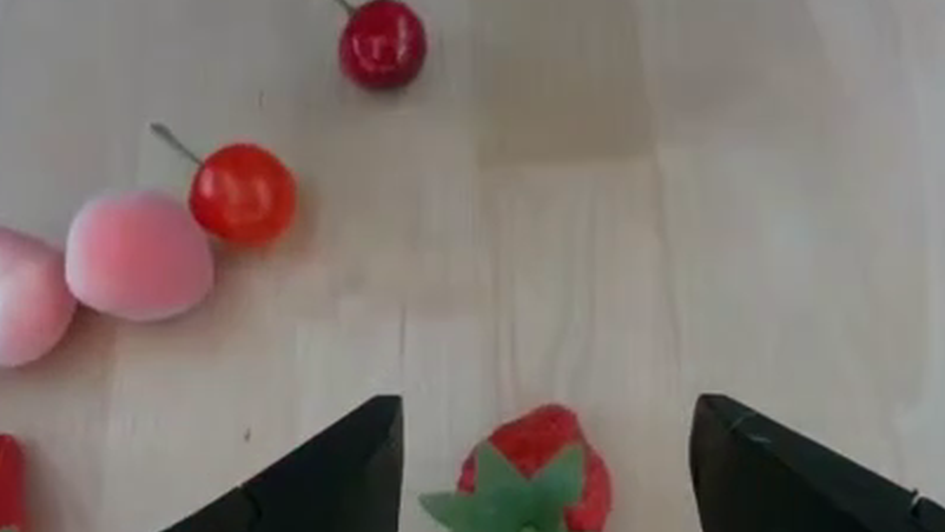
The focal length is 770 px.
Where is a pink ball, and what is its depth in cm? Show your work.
Location: (137, 243)
Endpoints: (67, 256), (210, 256)
Span in pixels = 210 - 67 = 143 px
Real span ≈ 3.1 cm
Depth = focal length × real span / span in pixels = 770 × 3.1 / 143 = 16.7 cm
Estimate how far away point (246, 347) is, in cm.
19.2
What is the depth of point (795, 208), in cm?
19.5
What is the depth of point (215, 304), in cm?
19.6
